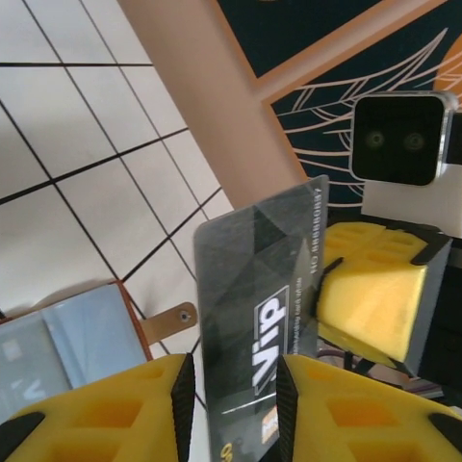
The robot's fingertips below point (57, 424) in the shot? no
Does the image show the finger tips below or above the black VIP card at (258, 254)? below
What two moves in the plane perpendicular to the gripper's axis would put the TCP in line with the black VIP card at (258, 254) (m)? right 0.005 meters / up 0.026 meters
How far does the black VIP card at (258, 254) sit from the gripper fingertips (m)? 0.030 meters
